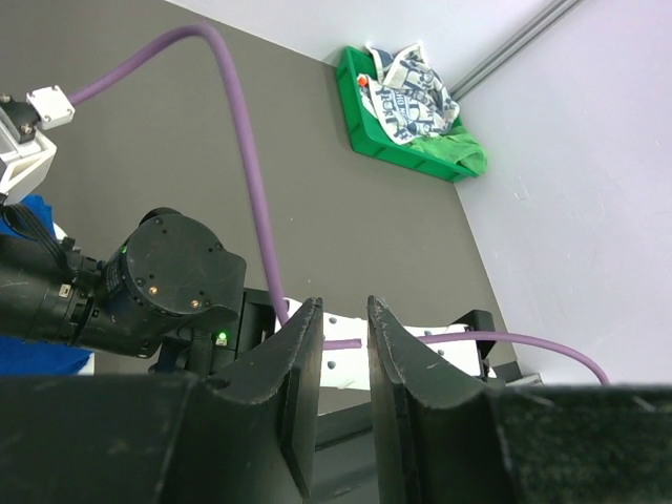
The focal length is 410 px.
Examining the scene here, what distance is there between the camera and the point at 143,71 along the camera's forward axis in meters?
0.607

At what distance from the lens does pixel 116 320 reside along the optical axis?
0.236 meters

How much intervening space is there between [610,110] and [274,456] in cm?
99.5

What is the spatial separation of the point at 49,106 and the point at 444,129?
0.935 metres

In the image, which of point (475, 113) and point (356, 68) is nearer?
point (356, 68)

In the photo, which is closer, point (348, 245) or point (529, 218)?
point (348, 245)

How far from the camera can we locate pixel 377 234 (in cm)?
78.3

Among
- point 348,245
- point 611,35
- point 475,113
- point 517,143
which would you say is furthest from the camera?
point 475,113

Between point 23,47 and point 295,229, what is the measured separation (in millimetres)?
422

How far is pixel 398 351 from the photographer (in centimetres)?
9.3

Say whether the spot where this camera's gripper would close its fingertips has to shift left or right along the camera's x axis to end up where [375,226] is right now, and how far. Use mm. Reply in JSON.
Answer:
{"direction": "right", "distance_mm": 64}

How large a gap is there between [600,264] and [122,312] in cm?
88.3

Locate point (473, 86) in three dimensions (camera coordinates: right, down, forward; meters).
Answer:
(0.345, -0.434, 1.066)

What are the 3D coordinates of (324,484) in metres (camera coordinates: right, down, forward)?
(-0.021, 0.295, 0.517)

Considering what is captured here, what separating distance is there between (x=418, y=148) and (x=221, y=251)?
0.805 meters

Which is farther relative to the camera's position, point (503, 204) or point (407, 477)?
point (503, 204)

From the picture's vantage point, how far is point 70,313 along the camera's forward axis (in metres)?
0.240

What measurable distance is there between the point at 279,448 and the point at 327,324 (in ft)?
0.874

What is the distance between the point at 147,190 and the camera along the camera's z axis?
53.7 centimetres

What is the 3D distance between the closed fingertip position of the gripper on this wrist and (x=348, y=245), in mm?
576

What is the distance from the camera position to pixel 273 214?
0.649 meters

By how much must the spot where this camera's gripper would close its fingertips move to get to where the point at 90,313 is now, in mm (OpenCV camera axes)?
(-148, 17, 89)

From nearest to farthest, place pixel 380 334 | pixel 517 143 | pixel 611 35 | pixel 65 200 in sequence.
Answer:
pixel 380 334, pixel 65 200, pixel 611 35, pixel 517 143

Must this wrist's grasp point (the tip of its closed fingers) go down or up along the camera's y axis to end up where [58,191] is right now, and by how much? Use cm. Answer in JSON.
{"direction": "up", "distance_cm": 9.0}

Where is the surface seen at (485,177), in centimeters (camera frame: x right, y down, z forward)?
(36.5, -18.9, 103.5)

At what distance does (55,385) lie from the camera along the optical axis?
0.034m

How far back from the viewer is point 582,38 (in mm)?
868
